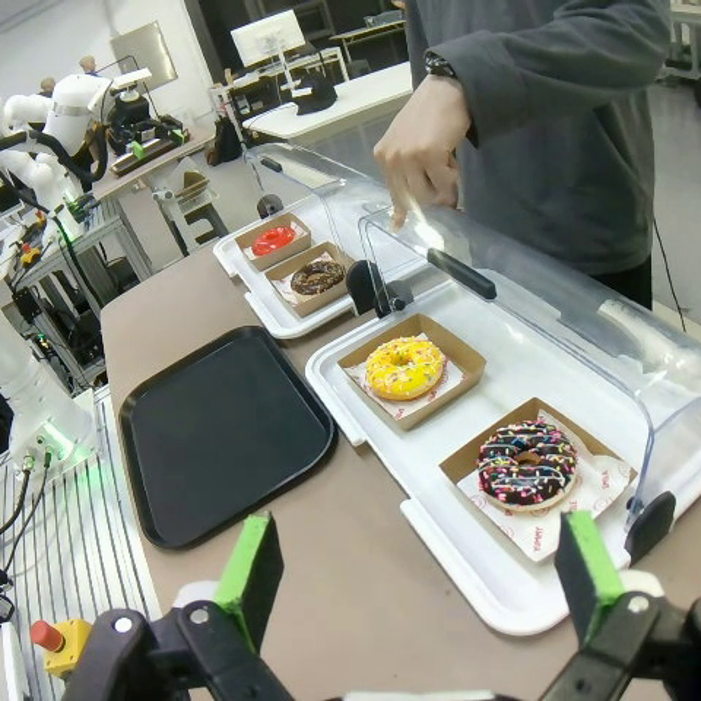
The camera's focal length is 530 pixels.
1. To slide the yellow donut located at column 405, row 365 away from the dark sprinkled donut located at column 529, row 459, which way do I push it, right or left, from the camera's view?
Left
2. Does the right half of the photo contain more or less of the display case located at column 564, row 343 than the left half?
More
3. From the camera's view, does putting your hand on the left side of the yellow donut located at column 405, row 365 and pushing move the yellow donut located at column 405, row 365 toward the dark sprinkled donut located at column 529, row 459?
Yes
